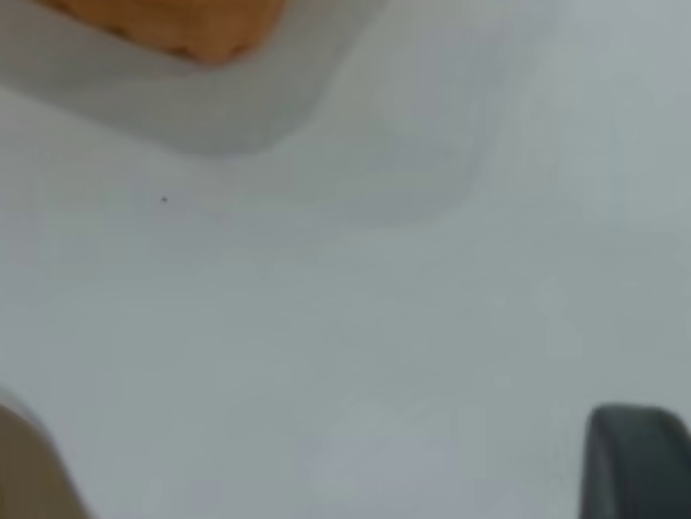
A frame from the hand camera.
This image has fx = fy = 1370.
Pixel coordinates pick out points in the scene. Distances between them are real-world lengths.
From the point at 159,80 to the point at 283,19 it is 5.3 cm.
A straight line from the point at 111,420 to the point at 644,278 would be 18.3 cm long.
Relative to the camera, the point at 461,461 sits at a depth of 43.5 cm.
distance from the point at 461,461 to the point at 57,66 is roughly 19.8 cm
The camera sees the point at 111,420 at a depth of 43.0 cm.
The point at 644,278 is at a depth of 46.9 cm.
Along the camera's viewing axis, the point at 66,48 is 49.0 cm out.
